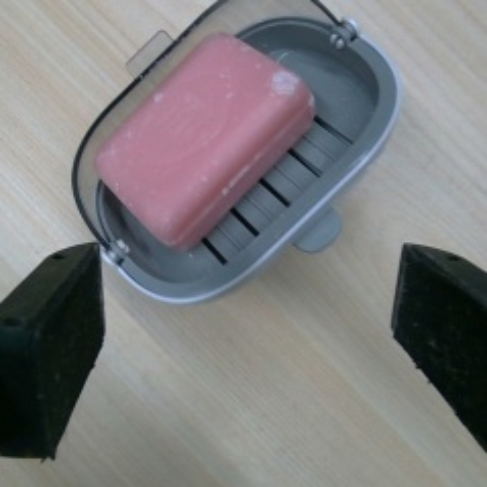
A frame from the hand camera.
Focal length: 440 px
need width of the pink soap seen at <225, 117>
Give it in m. It measures about 0.051 metres.
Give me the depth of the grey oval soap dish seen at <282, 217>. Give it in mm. It's roughly 172 millimetres from the lens.
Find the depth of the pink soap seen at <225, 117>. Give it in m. Somewhere near 0.159 metres.
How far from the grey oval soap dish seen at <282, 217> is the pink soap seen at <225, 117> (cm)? About 4.4 centimetres apart.
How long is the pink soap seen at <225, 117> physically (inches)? 2.9 inches, roughly.
